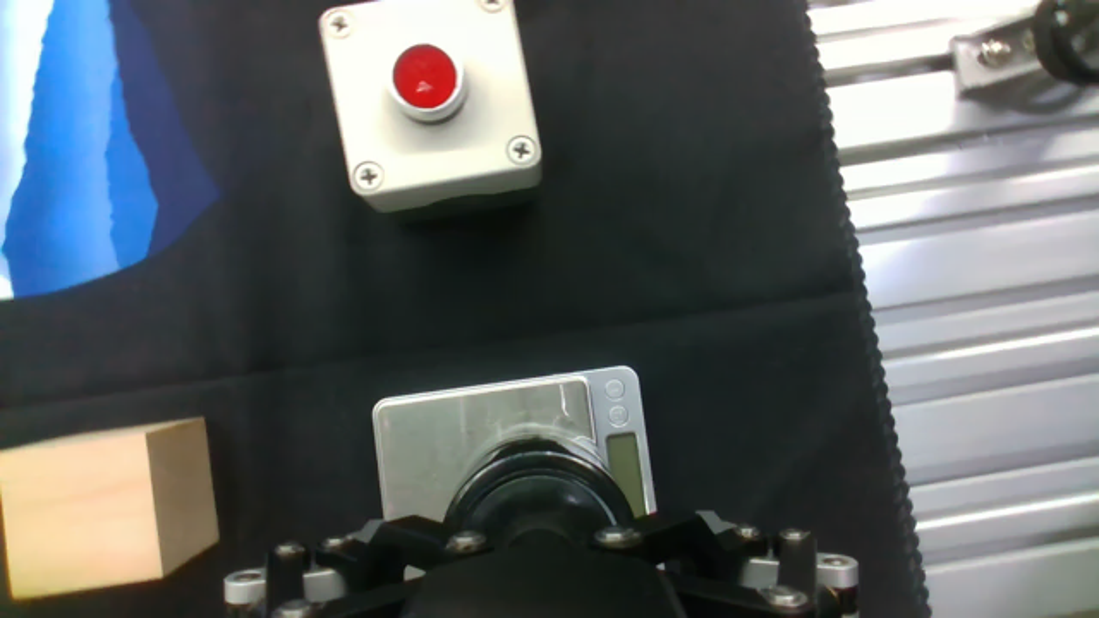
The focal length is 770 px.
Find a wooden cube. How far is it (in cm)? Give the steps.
Pixel: (105, 490)
Opposite edges: (97, 434), (118, 582)
Size in pixels = sqrt((118 - 97)**2 + (582 - 434)**2) = 149 px
Physical size ~ 6.0 cm
Distance from the camera = focal length * physical size / size in pixels = 770 * 6.0 / 149 = 31.0 cm
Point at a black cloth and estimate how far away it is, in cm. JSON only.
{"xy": [673, 268], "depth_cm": 38.3}
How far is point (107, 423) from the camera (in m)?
0.37
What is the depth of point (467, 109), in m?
0.30
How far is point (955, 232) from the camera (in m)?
0.39
